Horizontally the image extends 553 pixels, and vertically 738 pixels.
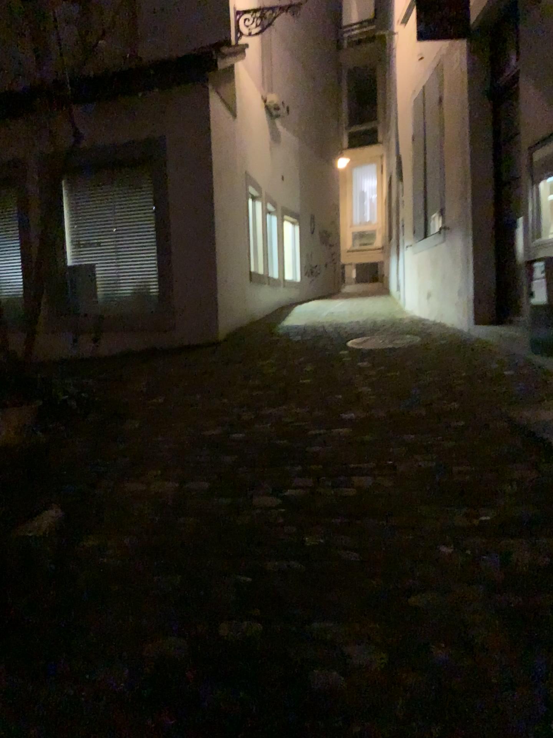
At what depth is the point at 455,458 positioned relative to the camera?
9.00ft

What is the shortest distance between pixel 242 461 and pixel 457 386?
1.66m

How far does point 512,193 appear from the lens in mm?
4625

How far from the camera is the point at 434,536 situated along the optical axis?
82.8 inches

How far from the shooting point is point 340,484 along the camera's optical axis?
255cm

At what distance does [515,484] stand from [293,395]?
1790 mm

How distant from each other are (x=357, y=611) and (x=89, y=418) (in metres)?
2.37

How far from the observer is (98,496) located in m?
2.53

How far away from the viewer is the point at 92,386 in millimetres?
4359

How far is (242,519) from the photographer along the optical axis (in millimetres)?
2270

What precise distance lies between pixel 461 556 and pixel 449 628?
13.8 inches

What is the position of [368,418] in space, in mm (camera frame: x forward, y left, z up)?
(3379, -516, -315)

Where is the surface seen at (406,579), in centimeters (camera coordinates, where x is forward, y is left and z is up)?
(187, -40, -67)

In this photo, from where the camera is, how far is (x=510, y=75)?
4.57 m

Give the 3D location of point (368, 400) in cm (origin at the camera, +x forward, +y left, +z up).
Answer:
(372, -57, -24)

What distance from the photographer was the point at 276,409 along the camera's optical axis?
3662mm
